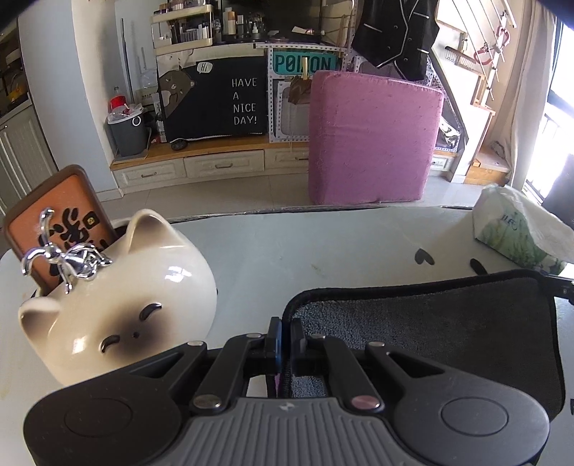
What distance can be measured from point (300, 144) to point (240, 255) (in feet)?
4.42

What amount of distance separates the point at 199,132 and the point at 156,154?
298mm

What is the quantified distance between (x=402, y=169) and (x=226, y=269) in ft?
4.60

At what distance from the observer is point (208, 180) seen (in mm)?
1558

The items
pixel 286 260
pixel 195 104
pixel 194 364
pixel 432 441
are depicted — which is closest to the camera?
pixel 432 441

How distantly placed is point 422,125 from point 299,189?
81.7 cm

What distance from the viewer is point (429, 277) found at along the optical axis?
276 millimetres

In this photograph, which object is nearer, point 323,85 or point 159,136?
point 323,85

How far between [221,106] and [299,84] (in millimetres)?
453

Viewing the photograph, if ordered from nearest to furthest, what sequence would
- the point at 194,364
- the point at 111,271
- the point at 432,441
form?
the point at 432,441, the point at 194,364, the point at 111,271

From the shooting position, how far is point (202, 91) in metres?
1.19

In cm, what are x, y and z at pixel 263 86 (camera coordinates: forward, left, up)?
(120.2, 11.8, 92.6)

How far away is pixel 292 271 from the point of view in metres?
0.28

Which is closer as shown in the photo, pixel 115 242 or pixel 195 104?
pixel 115 242

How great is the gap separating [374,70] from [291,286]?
138.1cm

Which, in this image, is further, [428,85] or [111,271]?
[428,85]

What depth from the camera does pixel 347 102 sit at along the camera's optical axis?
1.06 metres

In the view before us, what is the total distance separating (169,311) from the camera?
0.17 m

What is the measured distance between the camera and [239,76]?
3.759ft

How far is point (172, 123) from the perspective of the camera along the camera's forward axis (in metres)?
1.31

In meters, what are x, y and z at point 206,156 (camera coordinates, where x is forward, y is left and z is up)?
(1.425, 0.463, 0.609)

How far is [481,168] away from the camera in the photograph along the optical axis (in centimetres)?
165.6

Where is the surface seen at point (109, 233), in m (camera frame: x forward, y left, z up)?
(0.169, 0.132, 0.020)
